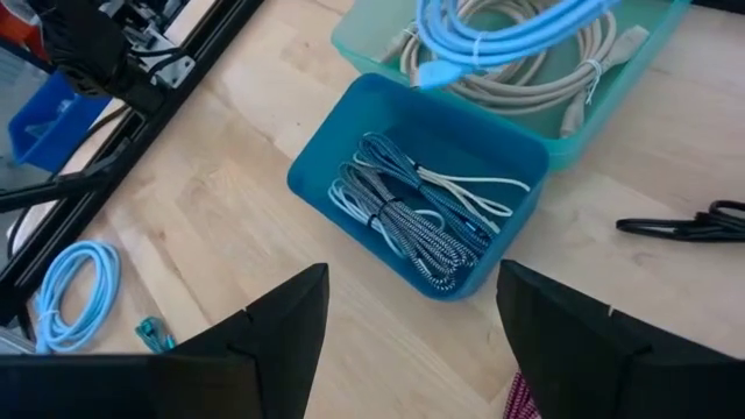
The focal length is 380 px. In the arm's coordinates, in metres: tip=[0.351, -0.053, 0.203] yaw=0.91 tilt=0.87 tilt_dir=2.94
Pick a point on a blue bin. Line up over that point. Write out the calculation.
Blue bin: pixel (459, 141)
Going straight down, the gripper lands at: (519, 332)
Gap right in the picture ≈ -0.025 m
Gap up in the picture ≈ 0.157 m
Picture right, in the arm's axes = (cos(yaw), sin(yaw)) = (cos(0.91), sin(0.91)) = (0.614, 0.790)
Picture up, in the arm's axes = (-sin(yaw), cos(yaw)) = (-0.790, 0.614)
Move = gap right × picture right + gap up × picture up = -0.025 × (0.614, 0.790) + 0.157 × (-0.790, 0.614) = (-0.139, 0.077) m
New position = tip + move = (0.351, -0.053) + (-0.139, 0.077) = (0.212, 0.024) m
Length of the move = √((-0.139)² + 0.077²) = 0.159 m
Lined up before moving (within 0.02 m)? 0.159 ≥ 0.02, so no
